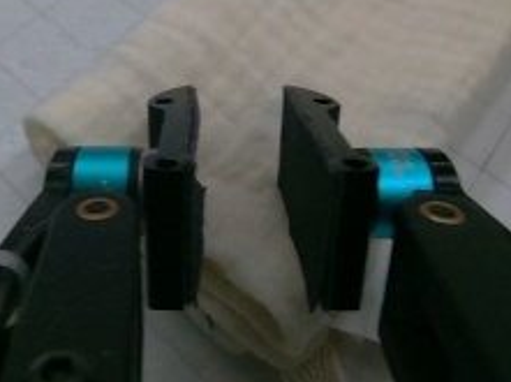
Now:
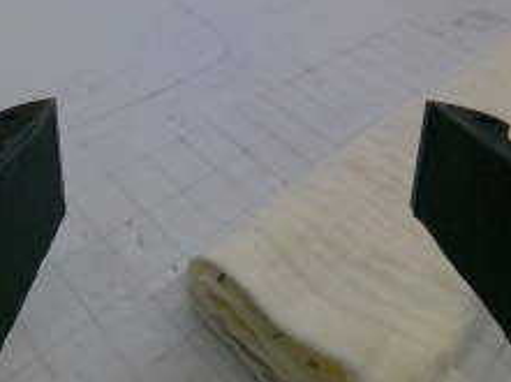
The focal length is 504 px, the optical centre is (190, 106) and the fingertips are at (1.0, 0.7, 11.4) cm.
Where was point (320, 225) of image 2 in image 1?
[224, 48]
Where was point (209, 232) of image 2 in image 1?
[78, 65]
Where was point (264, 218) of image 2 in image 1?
[145, 43]
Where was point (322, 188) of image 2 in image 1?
out of view
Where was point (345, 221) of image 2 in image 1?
[261, 37]
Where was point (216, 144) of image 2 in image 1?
out of view
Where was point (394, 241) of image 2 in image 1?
[326, 65]
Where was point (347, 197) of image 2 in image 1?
out of view
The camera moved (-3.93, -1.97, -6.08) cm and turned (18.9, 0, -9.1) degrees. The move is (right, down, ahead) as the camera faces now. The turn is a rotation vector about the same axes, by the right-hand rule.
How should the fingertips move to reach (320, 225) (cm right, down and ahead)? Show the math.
In image 1: (224, 48)
Lens distortion: small
Corrected for the turn = (224, 48) rotated by (-18.9, 0, 9.1) degrees = (220, 222)
Disparity in x = 220 - 320 = -100 px
Pixels from centre = 220 - 190 = 30 px
Depth = (focal length * move right - pixels from centre * move ahead) / disparity = (504 * (-3.93) - 30 * (-6.08)) / (-100) = (-1980.72 - (-182.4)) / (-100) = -1798.32 / (-100) = 18.0 cm
Right of the camera = (x - centre x) * depth / focal length = (320 - 190) * 18.0 / 504 = 4.6 cm
Down from the camera = (y - centre y) * depth / focal length = (225 - 106) * 18.0 / 504 = 4.2 cm
From the fingertips = (right, down, depth) - fingertips = (4.6, 4.2, 18.0) - (1.0, 0.7, 11.4) = (3.6, 3.5, 6.6) cm
Would closing now pinch that exact spot? no
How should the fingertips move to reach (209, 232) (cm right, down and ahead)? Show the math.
In image 1: (78, 65)
Lens distortion: small
Corrected for the turn = (78, 65) rotated by (-18.9, 0, 9.1) degrees = (70, 215)
Disparity in x = 70 - 209 = -139 px
Pixels from centre = 70 - 190 = -120 px
Depth = (focal length * move right - pixels from centre * move ahead) / disparity = (504 * (-3.93) - (-120) * (-6.08)) / (-139) = (-1980.72 - 729.6) / (-139) = -2710.32 / (-139) = 19.5 cm
Right of the camera = (x - centre x) * depth / focal length = (209 - 190) * 19.5 / 504 = 0.7 cm
Down from the camera = (y - centre y) * depth / focal length = (232 - 106) * 19.5 / 504 = 4.9 cm
From the fingertips = (right, down, depth) - fingertips = (0.7, 4.9, 19.5) - (1.0, 0.7, 11.4) = (-0.3, 4.2, 8.1) cm
Would closing now pinch that exact spot? no
